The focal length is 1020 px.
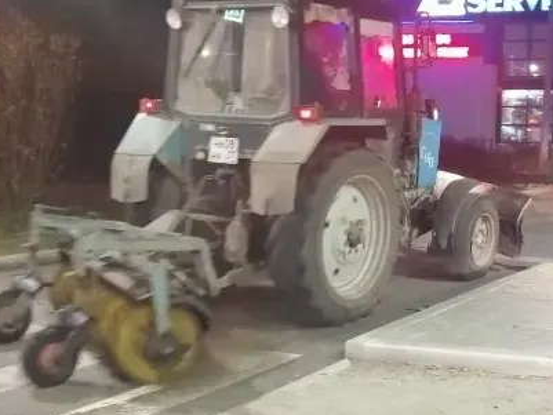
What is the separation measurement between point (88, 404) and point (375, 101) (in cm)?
423

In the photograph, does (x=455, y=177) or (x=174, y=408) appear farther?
(x=455, y=177)

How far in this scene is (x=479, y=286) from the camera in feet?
35.9

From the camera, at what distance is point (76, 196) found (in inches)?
733

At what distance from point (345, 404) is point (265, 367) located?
3.85ft

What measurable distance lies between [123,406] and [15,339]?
201 centimetres

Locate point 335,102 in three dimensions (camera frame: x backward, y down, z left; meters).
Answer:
(-9.16, -0.95, -0.54)

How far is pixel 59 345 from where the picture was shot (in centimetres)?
705

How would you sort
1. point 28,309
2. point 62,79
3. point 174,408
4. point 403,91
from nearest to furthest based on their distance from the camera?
point 174,408 → point 28,309 → point 403,91 → point 62,79

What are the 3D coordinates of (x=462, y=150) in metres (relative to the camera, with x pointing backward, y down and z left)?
(-30.89, -1.75, -5.72)

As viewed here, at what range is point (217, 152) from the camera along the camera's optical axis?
9.09 meters

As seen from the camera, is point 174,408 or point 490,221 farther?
point 490,221

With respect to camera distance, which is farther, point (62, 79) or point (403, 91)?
point (62, 79)

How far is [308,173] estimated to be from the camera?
8.52 meters

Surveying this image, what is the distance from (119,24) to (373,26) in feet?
65.1

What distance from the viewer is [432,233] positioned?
1091 cm

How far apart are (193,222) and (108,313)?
6.69ft

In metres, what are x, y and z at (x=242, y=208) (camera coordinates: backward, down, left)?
(-8.71, 0.01, 0.29)

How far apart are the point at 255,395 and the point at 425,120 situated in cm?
433

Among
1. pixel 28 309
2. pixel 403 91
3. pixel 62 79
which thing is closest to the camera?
pixel 28 309

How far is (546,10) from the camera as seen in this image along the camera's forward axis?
38565 mm

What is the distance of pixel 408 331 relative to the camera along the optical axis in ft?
26.4

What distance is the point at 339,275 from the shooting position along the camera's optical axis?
9.11 m
